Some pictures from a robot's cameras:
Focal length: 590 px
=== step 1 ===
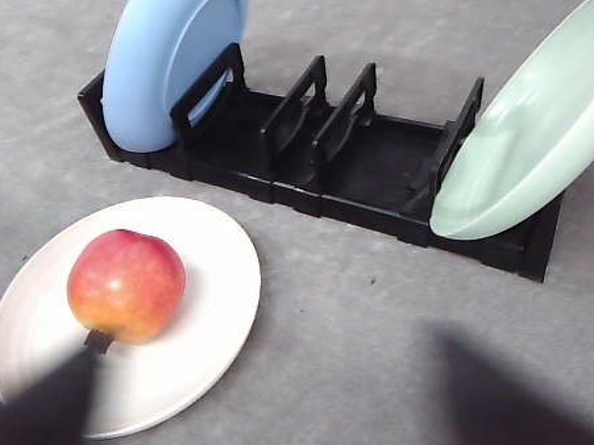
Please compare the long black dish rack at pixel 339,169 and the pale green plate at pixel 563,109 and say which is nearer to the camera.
The nearer one is the pale green plate.
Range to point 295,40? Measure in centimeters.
Roughly 66.4 cm.
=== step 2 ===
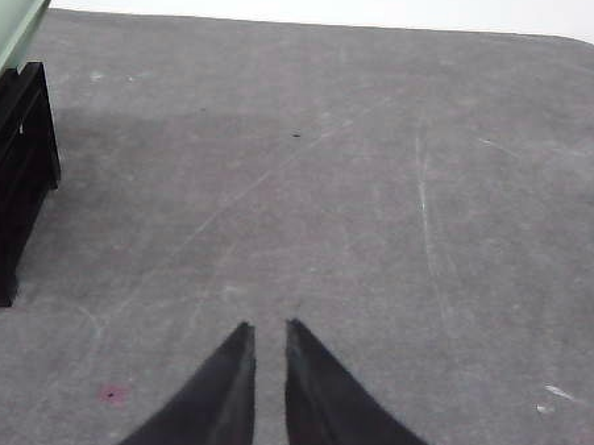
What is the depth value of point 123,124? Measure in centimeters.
Approximately 44.2 cm.
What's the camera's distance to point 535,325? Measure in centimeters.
Approximately 30.4 cm.
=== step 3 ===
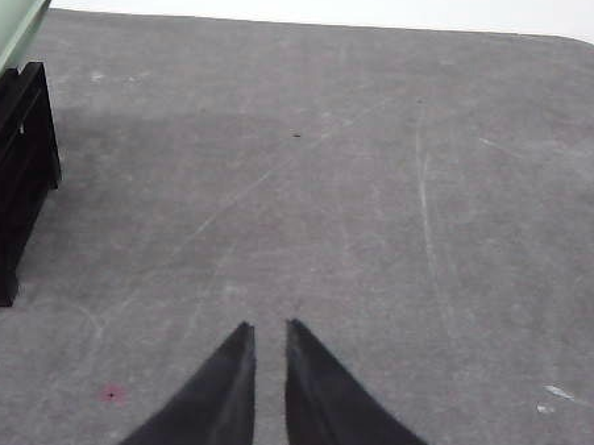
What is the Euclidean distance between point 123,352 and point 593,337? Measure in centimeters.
Roughly 22.4 cm in a straight line.
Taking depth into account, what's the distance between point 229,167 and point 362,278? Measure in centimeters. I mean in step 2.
Roughly 13.4 cm in a straight line.
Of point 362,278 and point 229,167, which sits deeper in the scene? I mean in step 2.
Point 229,167 lies farther out.
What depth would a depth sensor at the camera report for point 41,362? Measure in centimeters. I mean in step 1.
About 43.0 cm from the camera.
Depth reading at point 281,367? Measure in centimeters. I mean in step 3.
26.5 cm.
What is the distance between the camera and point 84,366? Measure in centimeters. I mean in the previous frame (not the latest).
It's roughly 25.7 cm from the lens.
